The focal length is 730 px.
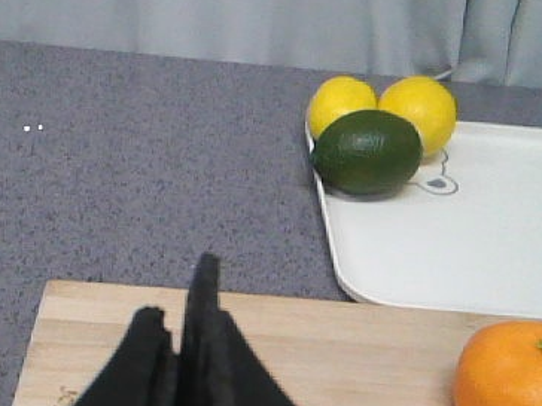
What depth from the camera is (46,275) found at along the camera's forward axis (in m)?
0.460

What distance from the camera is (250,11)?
2.468 ft

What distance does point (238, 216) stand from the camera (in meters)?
0.548

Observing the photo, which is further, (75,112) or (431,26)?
(431,26)

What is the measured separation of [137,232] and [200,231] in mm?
46

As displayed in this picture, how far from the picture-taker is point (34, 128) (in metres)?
0.607

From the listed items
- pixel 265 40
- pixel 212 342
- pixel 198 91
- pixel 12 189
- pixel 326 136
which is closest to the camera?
pixel 212 342

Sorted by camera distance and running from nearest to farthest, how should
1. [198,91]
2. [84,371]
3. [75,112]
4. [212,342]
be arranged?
[212,342] → [84,371] → [75,112] → [198,91]

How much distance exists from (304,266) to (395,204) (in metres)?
0.118

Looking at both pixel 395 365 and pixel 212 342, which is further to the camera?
pixel 395 365

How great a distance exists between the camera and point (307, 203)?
577 millimetres

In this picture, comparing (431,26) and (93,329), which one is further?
(431,26)

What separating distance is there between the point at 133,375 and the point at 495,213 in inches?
21.30

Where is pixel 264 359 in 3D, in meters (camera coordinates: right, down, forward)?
(-0.004, 0.088, 0.412)

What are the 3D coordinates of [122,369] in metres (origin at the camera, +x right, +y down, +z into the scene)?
(-0.020, 0.023, 0.098)

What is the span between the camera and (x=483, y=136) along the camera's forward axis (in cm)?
70.6

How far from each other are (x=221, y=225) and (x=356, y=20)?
13.31 inches

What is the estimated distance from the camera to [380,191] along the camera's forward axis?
58.0 centimetres

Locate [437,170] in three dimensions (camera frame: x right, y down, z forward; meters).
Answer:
(0.141, -0.028, 0.646)

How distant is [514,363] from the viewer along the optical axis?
0.372 meters

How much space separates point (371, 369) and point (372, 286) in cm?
8.9

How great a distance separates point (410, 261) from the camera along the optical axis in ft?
1.743

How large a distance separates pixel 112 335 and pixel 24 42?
0.450 m
